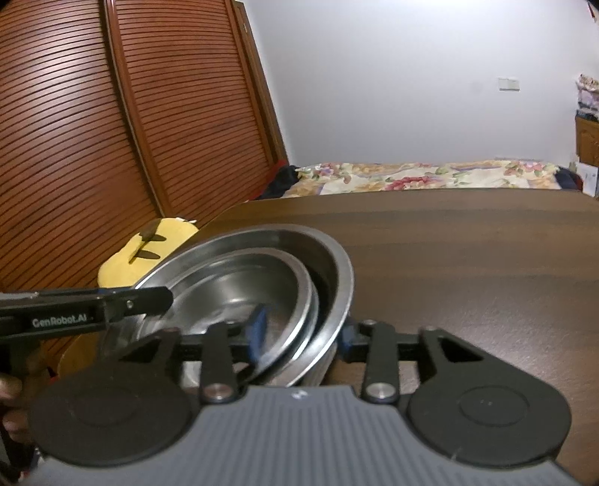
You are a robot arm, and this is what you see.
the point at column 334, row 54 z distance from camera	70.7 inches
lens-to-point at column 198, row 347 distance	3.4 inches
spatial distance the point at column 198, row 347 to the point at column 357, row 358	2.2 inches
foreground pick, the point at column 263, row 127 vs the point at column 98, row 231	the point at column 98, row 231
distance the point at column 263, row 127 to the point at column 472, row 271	53.4 inches
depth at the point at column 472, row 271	8.7 inches
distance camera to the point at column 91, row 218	27.0 inches
